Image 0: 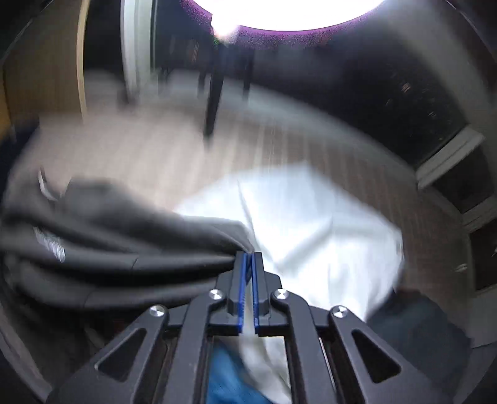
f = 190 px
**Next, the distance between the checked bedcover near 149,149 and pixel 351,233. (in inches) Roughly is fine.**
14

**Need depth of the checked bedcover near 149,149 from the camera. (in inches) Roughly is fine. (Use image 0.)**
12

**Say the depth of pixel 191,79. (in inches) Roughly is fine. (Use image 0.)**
15

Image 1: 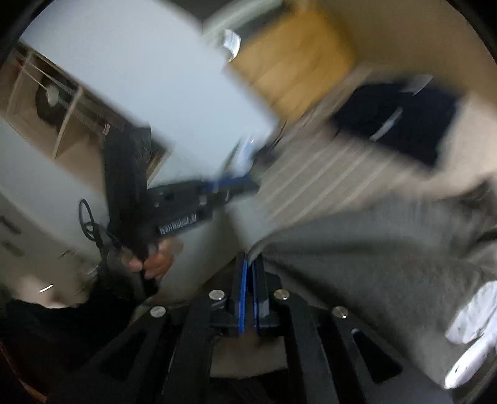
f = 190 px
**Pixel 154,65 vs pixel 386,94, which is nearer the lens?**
pixel 386,94

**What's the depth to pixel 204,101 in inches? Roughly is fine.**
17

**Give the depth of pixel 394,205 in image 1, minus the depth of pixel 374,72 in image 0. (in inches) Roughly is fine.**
-3

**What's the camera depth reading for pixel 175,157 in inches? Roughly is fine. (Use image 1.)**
19

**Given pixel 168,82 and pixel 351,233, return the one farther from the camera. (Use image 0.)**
pixel 168,82

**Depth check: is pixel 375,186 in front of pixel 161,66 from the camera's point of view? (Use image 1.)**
Yes

